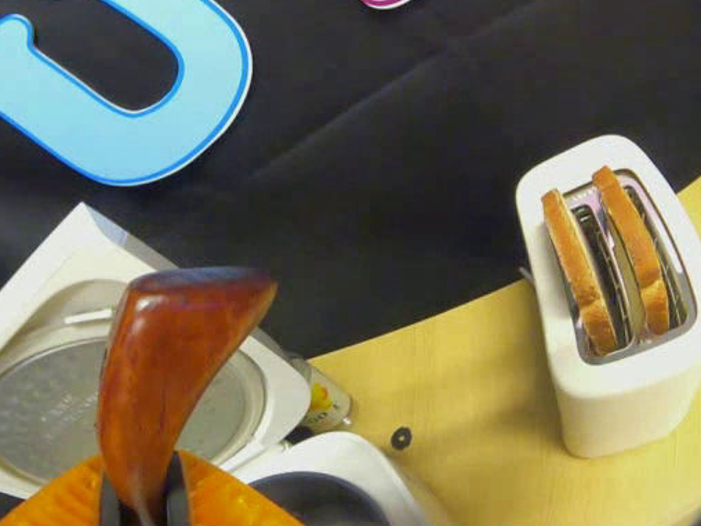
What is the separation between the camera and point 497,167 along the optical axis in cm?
49.1

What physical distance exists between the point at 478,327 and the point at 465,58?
0.31 metres

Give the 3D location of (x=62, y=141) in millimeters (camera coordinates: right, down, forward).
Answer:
(-319, -166, 416)

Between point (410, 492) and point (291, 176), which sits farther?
point (291, 176)

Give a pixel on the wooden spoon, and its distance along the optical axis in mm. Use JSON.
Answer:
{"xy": [159, 376], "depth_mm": 83}

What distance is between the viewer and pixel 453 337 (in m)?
0.51

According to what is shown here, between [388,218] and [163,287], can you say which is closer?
[163,287]

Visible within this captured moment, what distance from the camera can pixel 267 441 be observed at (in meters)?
0.28

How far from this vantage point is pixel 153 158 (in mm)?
446

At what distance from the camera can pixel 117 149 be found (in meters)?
0.43

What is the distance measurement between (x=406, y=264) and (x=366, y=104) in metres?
0.23

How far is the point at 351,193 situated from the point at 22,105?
40.0 cm

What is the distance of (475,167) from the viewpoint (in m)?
0.49

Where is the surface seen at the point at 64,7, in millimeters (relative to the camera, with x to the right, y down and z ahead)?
(-256, -310, 319)

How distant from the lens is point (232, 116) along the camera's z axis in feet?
1.39

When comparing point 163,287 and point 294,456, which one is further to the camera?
point 294,456

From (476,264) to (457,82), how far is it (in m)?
0.26

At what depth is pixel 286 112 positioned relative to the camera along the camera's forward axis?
1.420 feet
